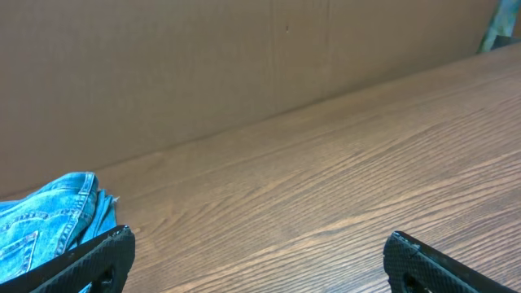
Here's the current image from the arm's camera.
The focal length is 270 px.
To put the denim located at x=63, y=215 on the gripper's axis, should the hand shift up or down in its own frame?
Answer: down
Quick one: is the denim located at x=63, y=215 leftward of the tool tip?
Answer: yep
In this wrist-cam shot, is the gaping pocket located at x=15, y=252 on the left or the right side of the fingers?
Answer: left
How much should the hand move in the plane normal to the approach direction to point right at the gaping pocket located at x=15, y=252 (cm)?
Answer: left 29.4cm, down 17.9cm
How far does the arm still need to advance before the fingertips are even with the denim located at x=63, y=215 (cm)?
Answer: about 19.6cm
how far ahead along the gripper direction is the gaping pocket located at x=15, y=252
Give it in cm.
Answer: about 15.4cm
